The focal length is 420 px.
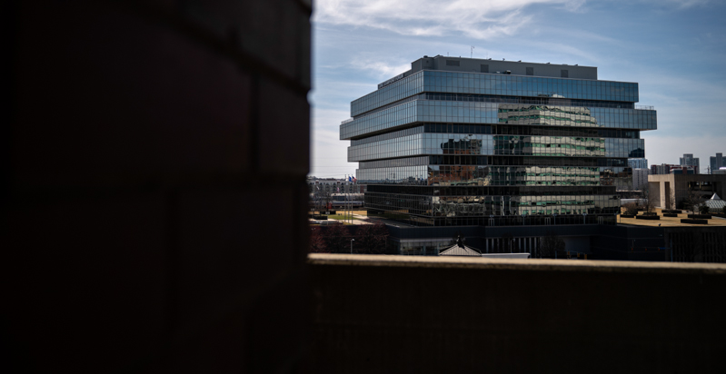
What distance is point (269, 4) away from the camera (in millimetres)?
1683

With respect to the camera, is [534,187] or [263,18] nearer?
[263,18]

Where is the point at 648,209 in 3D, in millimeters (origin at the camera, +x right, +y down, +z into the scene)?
(50567, 3946, 73688)

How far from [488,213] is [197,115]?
57104mm

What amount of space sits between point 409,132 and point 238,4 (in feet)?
197

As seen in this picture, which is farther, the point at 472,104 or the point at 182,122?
the point at 472,104

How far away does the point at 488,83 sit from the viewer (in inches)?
2356

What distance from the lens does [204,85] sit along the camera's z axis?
1.30m

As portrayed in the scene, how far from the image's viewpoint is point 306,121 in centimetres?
213

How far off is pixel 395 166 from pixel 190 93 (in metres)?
63.3

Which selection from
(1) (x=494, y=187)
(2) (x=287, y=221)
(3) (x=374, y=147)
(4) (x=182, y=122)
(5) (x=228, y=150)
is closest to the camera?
(4) (x=182, y=122)

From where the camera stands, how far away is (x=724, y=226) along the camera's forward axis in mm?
55438

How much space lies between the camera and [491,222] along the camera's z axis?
183 ft

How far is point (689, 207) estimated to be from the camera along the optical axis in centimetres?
7375

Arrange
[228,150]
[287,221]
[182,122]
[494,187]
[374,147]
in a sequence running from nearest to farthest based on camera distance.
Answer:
[182,122], [228,150], [287,221], [494,187], [374,147]

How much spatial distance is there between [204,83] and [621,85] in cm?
7754

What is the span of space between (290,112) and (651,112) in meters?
79.3

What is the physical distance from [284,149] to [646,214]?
7876 cm

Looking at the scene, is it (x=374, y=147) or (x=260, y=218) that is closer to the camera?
(x=260, y=218)

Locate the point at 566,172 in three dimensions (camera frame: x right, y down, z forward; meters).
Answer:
(29.31, -2.16, 59.88)

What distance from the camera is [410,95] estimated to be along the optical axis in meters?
60.9

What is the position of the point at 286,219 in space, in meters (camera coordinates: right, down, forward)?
(-0.36, 0.15, 1.94)

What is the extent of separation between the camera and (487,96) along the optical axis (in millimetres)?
59875
